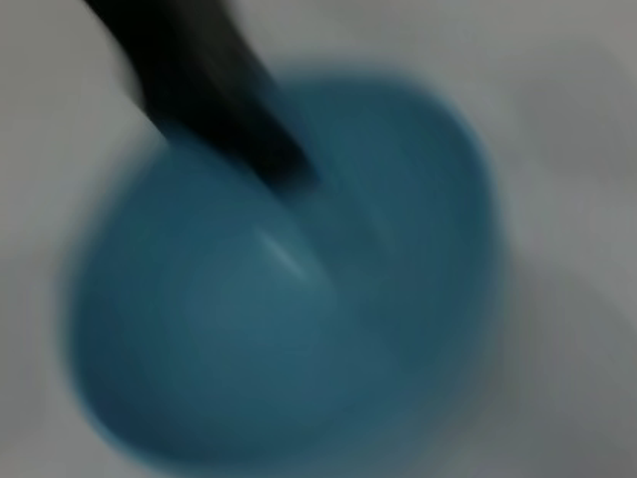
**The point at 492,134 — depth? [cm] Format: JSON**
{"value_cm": 43.2}

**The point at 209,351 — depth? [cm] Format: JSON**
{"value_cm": 34.1}

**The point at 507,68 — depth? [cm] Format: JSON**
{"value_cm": 45.9}

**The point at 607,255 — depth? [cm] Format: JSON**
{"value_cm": 37.2}

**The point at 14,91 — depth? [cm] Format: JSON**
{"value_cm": 54.9}

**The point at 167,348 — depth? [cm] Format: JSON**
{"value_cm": 33.8}

